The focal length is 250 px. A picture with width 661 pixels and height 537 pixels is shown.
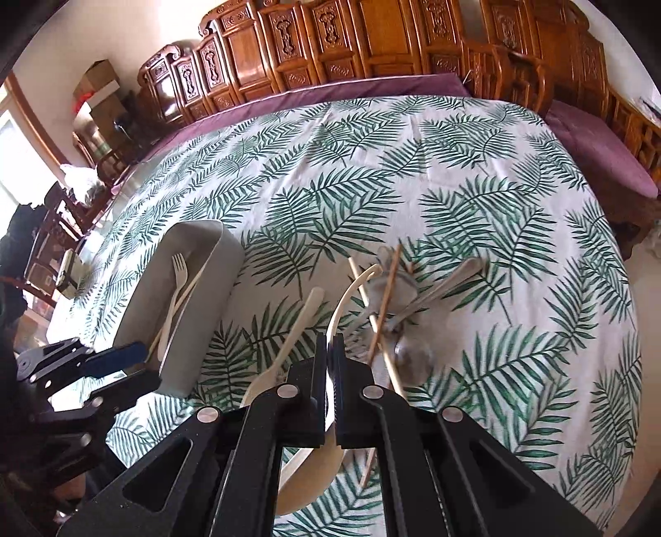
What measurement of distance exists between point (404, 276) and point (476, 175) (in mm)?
194

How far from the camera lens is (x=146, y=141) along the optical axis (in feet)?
4.272

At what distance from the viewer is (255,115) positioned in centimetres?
89.7

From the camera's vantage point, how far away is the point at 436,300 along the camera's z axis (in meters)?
0.218

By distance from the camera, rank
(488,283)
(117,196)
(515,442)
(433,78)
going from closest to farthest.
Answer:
(515,442), (488,283), (117,196), (433,78)

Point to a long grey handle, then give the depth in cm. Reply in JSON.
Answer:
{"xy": [455, 277], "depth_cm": 22.3}

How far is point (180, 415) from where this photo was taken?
0.218m

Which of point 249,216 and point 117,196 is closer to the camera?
point 249,216

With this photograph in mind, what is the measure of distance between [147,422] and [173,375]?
0.114 m

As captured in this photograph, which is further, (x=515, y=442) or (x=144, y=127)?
(x=144, y=127)

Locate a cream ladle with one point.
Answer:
(349, 289)

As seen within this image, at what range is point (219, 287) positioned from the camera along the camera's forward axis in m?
0.264

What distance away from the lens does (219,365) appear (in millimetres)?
239

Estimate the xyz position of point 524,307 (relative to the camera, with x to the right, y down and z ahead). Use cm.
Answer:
(18.4, 2.7, 18.8)

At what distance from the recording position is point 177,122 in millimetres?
1271

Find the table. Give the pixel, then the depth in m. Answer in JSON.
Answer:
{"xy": [455, 174], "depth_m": 0.291}

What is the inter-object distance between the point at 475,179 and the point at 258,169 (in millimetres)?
350

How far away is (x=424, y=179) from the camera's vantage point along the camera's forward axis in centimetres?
29.9

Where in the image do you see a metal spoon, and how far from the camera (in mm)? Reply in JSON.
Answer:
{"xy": [413, 351], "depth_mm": 201}

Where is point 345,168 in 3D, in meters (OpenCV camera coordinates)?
(0.025, -0.161, 0.347)

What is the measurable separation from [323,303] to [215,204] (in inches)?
11.07
